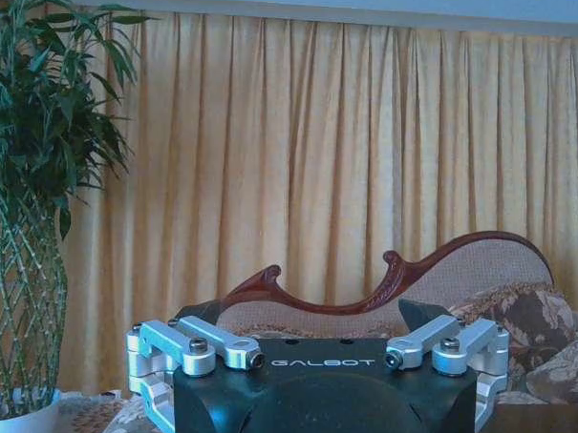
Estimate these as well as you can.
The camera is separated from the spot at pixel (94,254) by 2.17 m.
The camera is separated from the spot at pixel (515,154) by 2.41 m.
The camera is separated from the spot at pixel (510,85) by 2.43 m.
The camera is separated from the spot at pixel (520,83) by 2.43 m.
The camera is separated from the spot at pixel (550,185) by 2.44 m.
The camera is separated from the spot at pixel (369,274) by 2.29 m.
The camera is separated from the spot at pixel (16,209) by 1.49 m.
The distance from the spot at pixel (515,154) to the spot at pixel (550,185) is 0.33 m.
